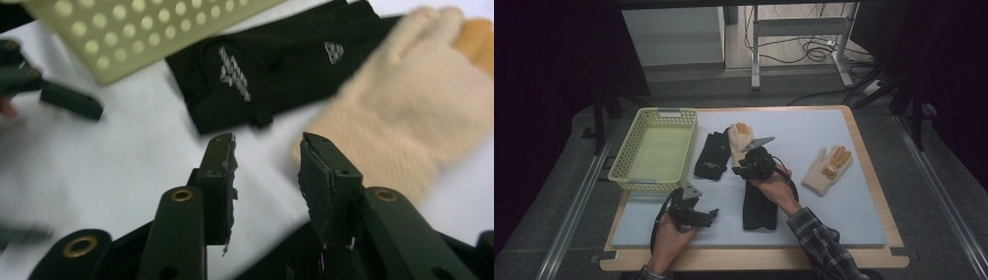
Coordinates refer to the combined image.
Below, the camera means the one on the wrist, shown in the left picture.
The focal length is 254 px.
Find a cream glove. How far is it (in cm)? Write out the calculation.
Location: (408, 117)
Opposite edges: (370, 58), (471, 151)
Size in the image = √((471 - 370)² + (151 - 58)²) = 137 px
Actual size ≈ 8.3 cm
Distance from the camera = focal length · actual size / size in the image = 254 · 8.3 / 137 = 15.4 cm
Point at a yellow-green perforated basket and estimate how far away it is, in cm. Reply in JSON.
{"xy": [146, 29], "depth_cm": 19.2}
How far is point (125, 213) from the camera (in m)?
0.158
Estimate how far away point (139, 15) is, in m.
0.182
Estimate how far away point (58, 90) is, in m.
0.177
